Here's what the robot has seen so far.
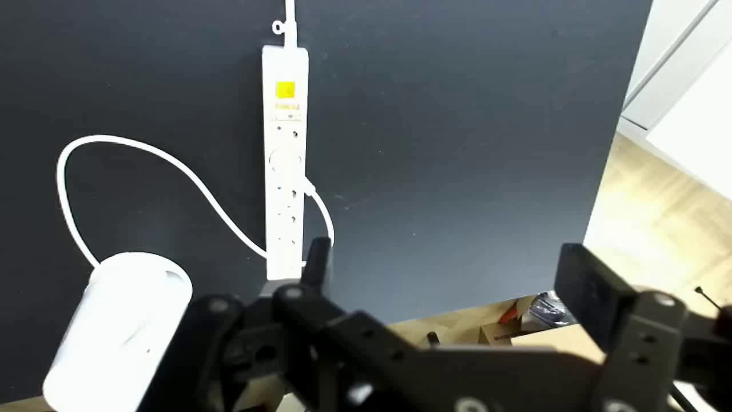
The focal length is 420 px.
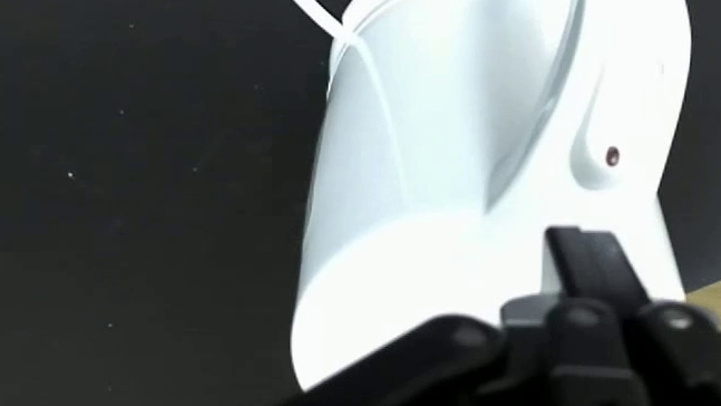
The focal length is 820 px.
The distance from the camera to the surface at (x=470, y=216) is 21.4 centimetres.
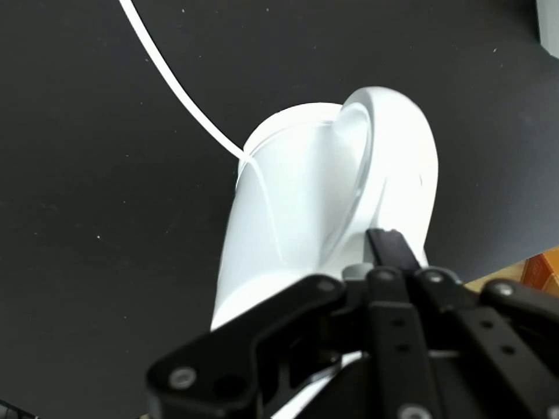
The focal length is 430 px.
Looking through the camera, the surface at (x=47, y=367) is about 55.9 centimetres away.
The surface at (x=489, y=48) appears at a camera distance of 29.0 centimetres.
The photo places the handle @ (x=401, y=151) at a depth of 18.4 centimetres.
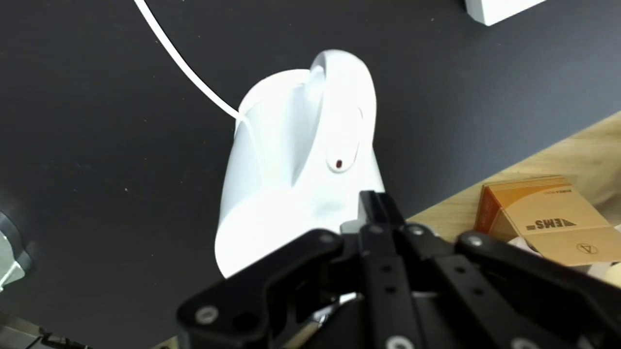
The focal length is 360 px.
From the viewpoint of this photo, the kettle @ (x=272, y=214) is 21.0 centimetres away.
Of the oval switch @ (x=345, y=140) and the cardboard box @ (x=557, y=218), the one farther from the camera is the cardboard box.
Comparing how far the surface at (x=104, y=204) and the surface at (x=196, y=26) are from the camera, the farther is the surface at (x=104, y=204).
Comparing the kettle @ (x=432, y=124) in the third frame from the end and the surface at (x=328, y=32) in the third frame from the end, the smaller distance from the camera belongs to the kettle @ (x=432, y=124) in the third frame from the end.
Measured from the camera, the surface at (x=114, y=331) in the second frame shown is 52.7 centimetres away.
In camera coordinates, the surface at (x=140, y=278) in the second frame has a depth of 49.4 centimetres.
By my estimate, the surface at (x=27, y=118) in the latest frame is 35.5 centimetres from the camera.
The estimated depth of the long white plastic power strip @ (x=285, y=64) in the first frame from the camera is 46.3 centimetres.
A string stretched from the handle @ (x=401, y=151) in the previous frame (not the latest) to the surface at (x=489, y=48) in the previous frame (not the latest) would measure 16.6 centimetres.
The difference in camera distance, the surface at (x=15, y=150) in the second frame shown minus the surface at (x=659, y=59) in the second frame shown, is 24.3 centimetres.
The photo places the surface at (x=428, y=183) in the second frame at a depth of 23.0 centimetres.
